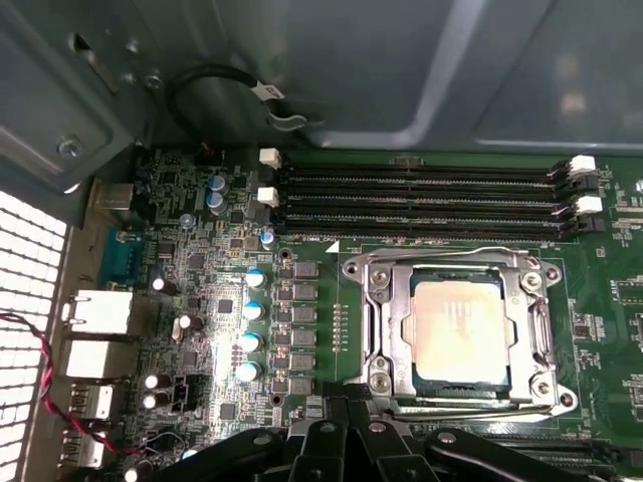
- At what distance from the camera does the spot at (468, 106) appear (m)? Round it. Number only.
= 0.17
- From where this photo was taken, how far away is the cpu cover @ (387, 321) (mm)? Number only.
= 176
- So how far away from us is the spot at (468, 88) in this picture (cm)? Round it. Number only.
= 16
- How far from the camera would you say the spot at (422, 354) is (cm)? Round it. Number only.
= 17
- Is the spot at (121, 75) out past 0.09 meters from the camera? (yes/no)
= yes
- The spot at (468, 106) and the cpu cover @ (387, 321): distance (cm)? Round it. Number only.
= 10
